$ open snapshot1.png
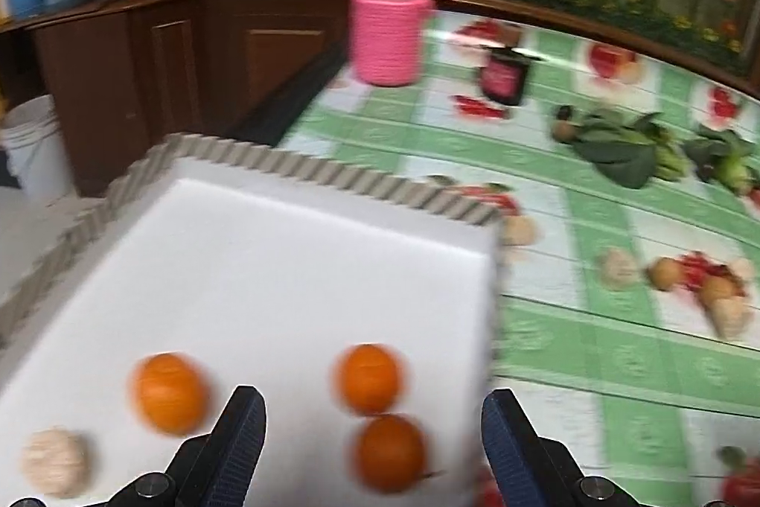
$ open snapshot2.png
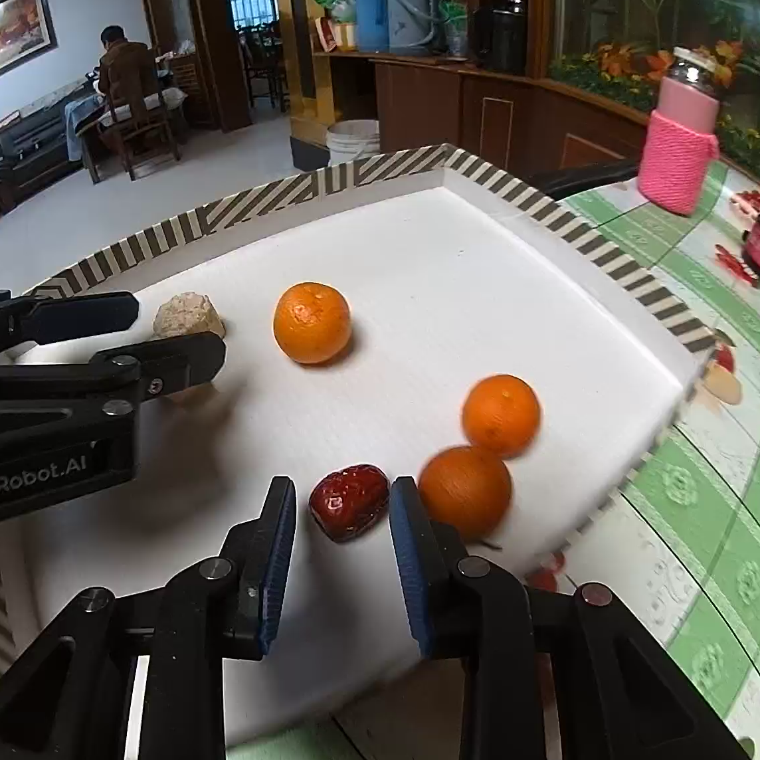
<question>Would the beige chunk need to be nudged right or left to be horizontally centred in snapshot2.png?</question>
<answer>right</answer>
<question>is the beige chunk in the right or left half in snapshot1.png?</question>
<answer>left</answer>
